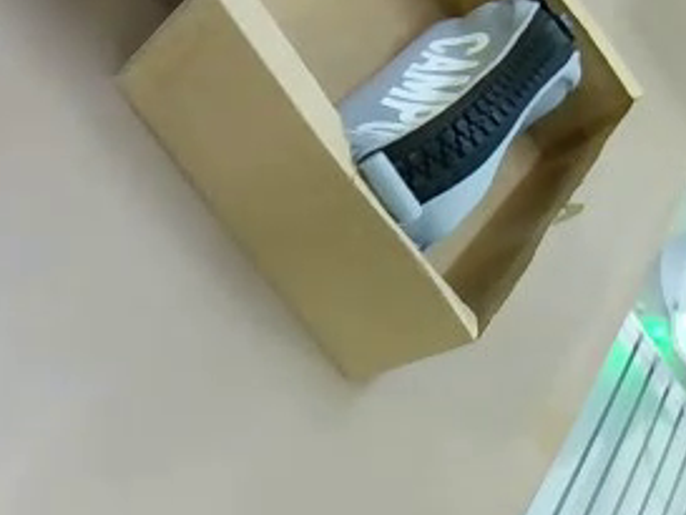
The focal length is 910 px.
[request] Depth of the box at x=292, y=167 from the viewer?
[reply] Close to 0.370 m.
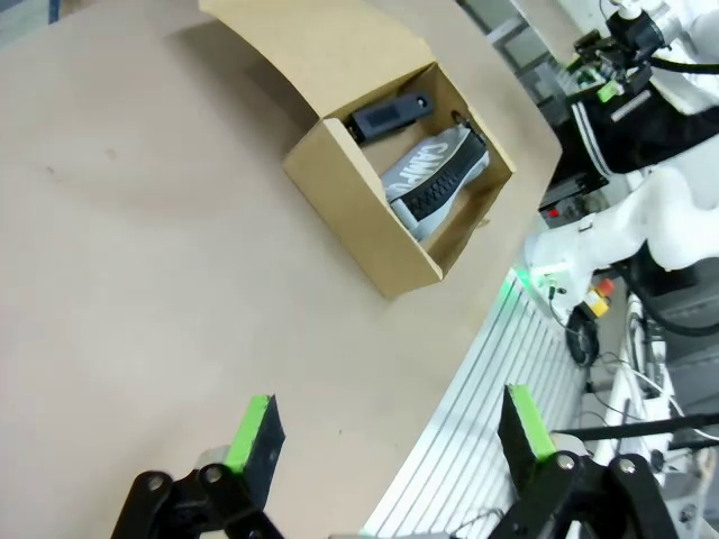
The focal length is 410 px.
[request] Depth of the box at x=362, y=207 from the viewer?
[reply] Close to 0.369 m.
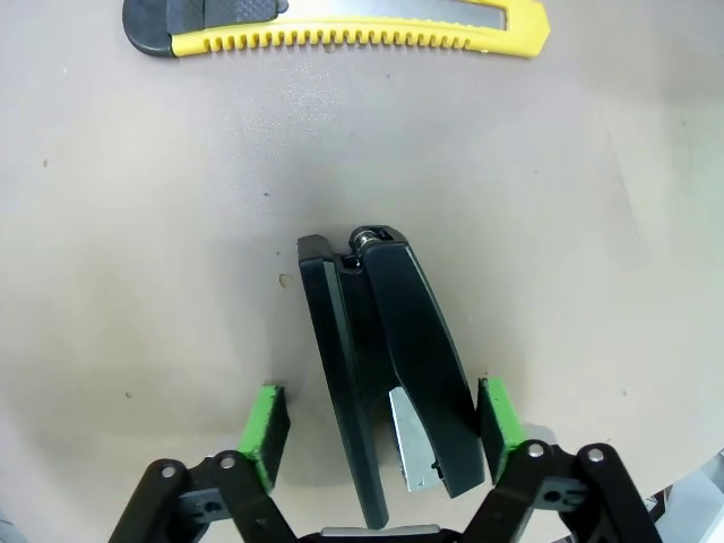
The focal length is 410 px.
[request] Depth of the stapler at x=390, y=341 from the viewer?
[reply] Close to 0.125 m.
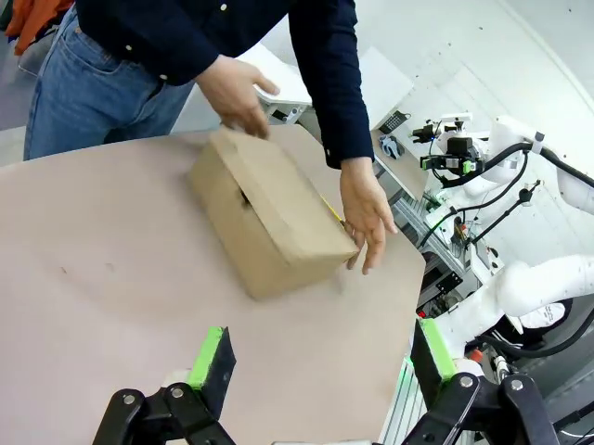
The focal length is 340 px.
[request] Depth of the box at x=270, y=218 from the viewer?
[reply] Close to 0.437 m.
